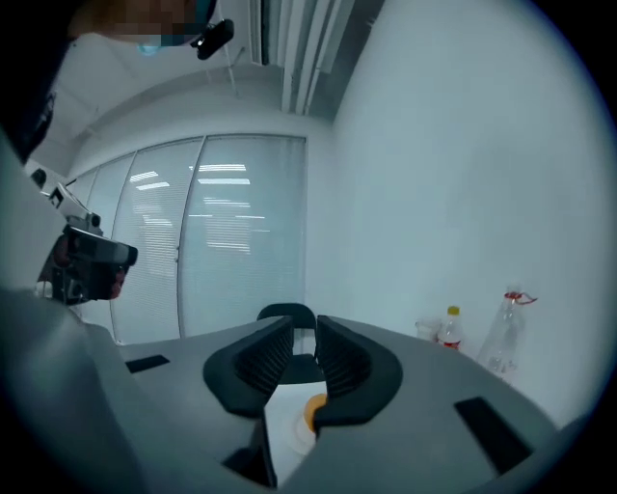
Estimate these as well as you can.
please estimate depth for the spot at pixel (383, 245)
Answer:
69.4 centimetres
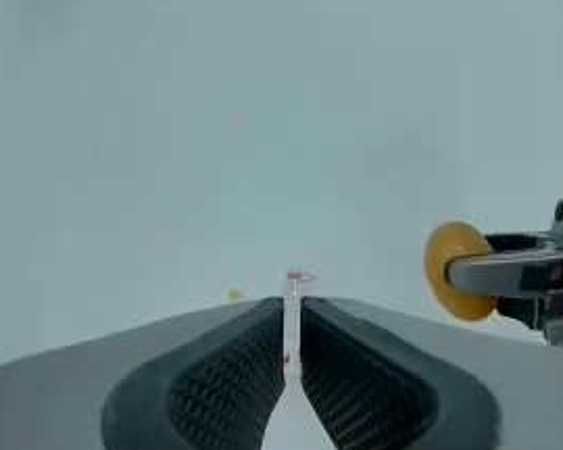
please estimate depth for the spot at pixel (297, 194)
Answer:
83.9 centimetres
